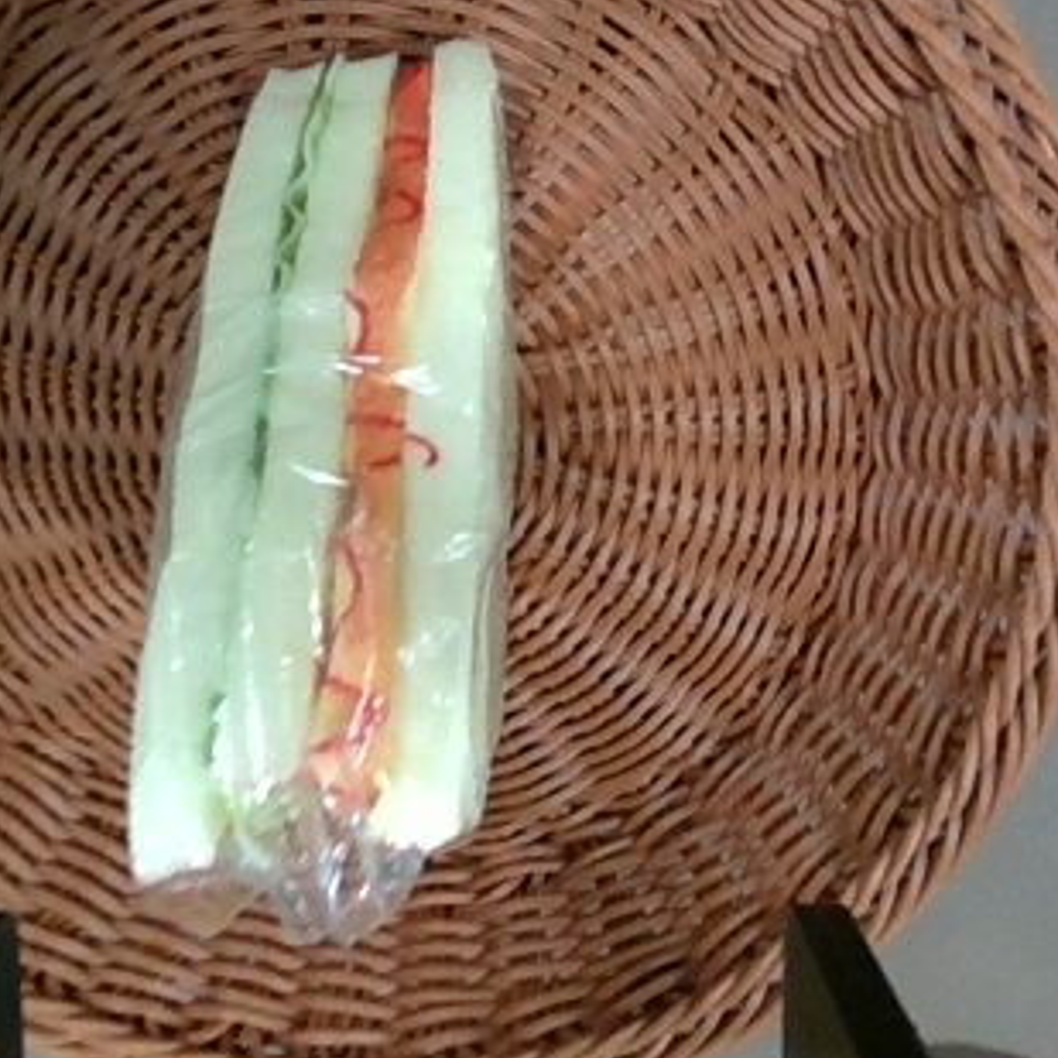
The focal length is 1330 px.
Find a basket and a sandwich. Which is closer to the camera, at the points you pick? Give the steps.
Basket: at (857, 258), depth ≈ 28.3 cm
Sandwich: at (337, 498), depth ≈ 20.5 cm
Compare the depths: 20.5 < 28.3
Answer: sandwich
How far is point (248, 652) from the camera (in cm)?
19.4
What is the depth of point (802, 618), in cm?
30.6
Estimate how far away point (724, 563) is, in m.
0.299
